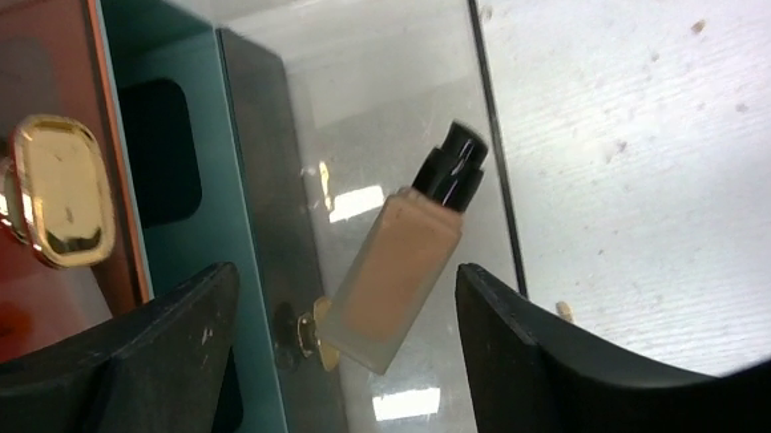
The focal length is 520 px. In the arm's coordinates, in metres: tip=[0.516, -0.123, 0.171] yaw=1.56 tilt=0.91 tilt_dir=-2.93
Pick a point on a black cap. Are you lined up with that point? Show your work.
Black cap: pixel (448, 179)
Where the gripper would land if lowered straight down: (383, 257)
Error right in the picture ≈ 0.024 m
Error up in the picture ≈ 0.028 m
Picture right, in the arm's axes = (cos(yaw), sin(yaw)) = (cos(1.56), sin(1.56)) = (0.011, 1.000)
Picture up, in the arm's axes = (-sin(yaw), cos(yaw)) = (-1.000, 0.011)
Move = error right × picture right + error up × picture up = 0.024 × (0.011, 1.000) + 0.028 × (-1.000, 0.011) = (-0.028, 0.024) m
New position = tip + move = (0.516, -0.123) + (-0.028, 0.024) = (0.488, -0.099) m
Distance to move = √((-0.028)² + 0.024²) = 0.037 m
Lined up (within 0.02 m)? 0.037 ≥ 0.02, so no
